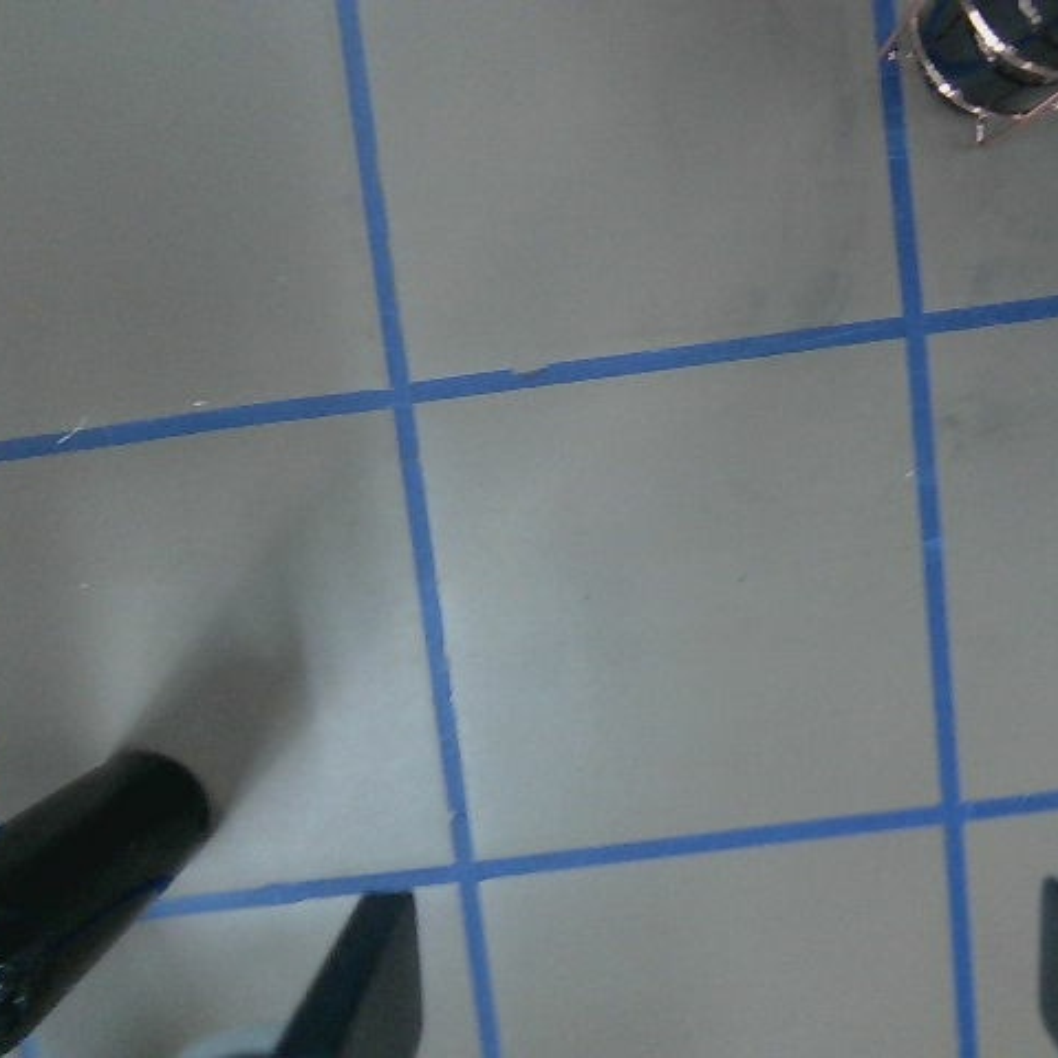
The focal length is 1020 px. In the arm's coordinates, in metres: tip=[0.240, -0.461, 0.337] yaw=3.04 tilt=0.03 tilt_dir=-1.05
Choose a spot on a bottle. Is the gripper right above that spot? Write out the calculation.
Bottle: at (36, 898)
Spot straight below the gripper: (687, 603)
Error right in the picture ≈ -0.244 m
Error up in the picture ≈ -0.089 m
Picture right, in the arm's axes = (cos(yaw), sin(yaw)) = (cos(3.04), sin(3.04)) = (-0.995, 0.101)
Picture up, in the arm's axes = (-sin(yaw), cos(yaw)) = (-0.101, -0.995)
Move = error right × picture right + error up × picture up = -0.244 × (-0.995, 0.101) + (-0.089) × (-0.101, -0.995) = (0.252, 0.064) m
Goal = tip + move = (0.240, -0.461) + (0.252, 0.064) = (0.492, -0.397) m
Distance to move = √(0.252² + 0.064²) = 0.260 m
Lined up (within 0.02 m)? 0.260 ≥ 0.02, so no
